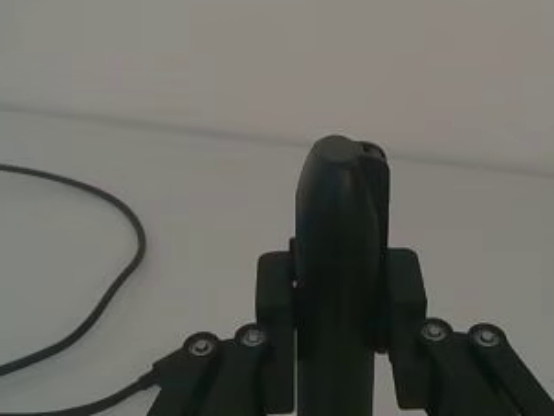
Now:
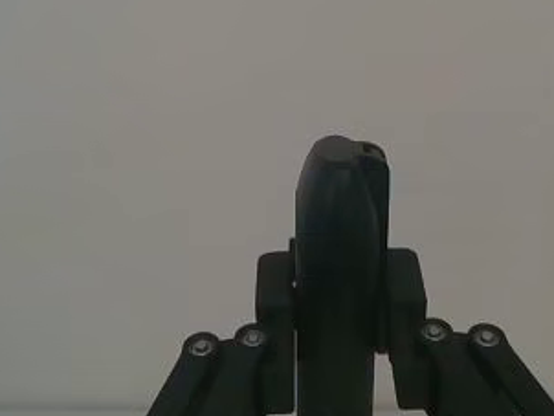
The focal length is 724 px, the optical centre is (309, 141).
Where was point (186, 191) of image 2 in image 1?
out of view
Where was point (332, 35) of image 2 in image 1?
out of view
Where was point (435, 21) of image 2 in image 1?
out of view
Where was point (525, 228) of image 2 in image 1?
out of view
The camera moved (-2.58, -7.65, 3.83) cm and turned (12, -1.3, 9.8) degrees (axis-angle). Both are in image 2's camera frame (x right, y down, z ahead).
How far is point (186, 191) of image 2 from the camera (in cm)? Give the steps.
In image 1: out of view, so can't triangulate
Depth: about 51.0 cm
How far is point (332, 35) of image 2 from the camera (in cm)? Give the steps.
In image 1: out of view, so can't triangulate
Depth: about 45.1 cm
